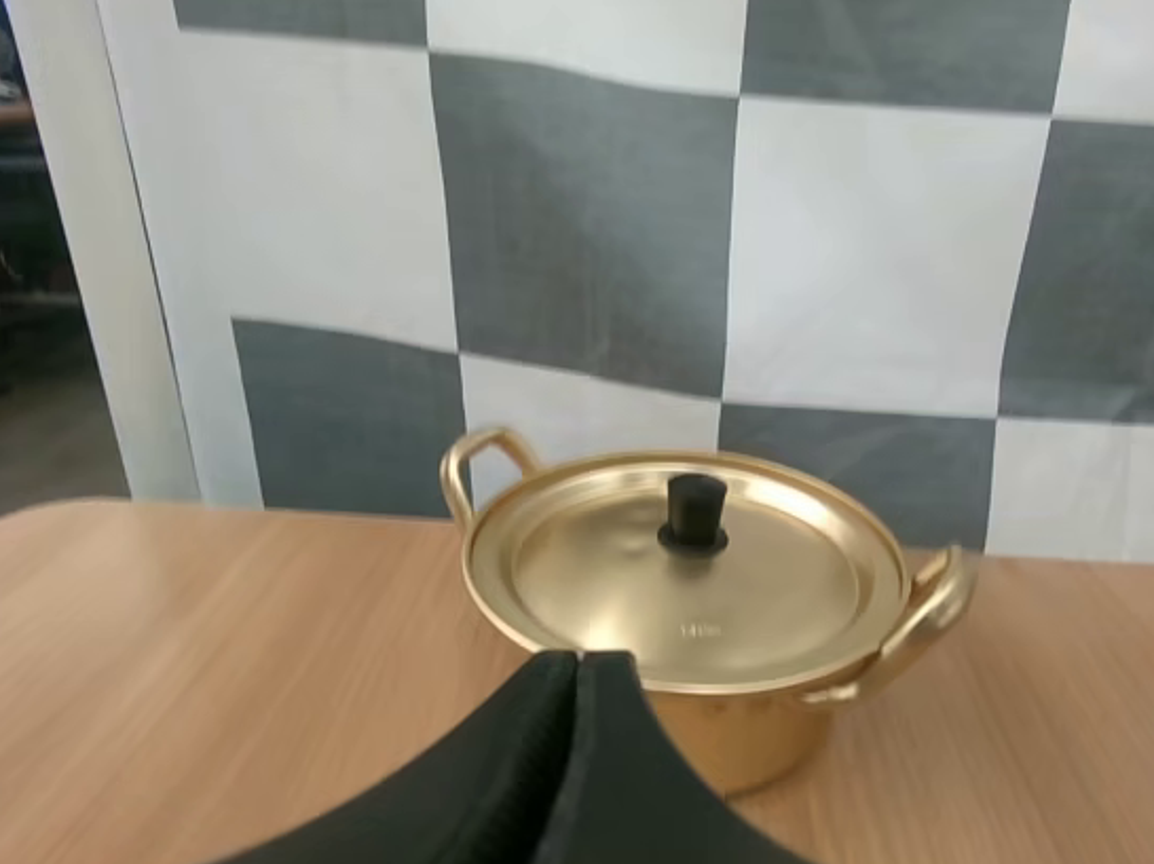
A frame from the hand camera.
[request] To get the pot at 768,605 to the horizontal middle of the wrist-camera image, which way does it need to be moved sideways?
[reply] left
[request] Is the black knob wider than what fits between fingers that open to 30 mm? (Y/N)
[reply] N
[request] Toward the pot at 768,605, how far does the black knob at 692,531 need to go in each camera direction: left/right, up/down, forward/back?
[reply] right 25 mm, down 23 mm, back 29 mm
